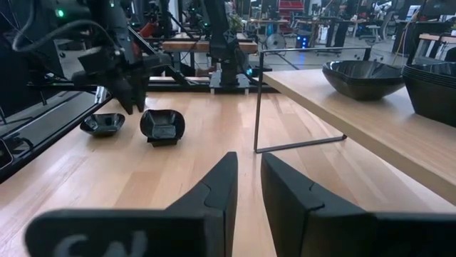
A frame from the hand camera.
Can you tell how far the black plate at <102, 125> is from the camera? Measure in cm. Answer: 54.0 cm
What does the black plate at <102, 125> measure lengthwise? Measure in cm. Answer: 8.9 cm
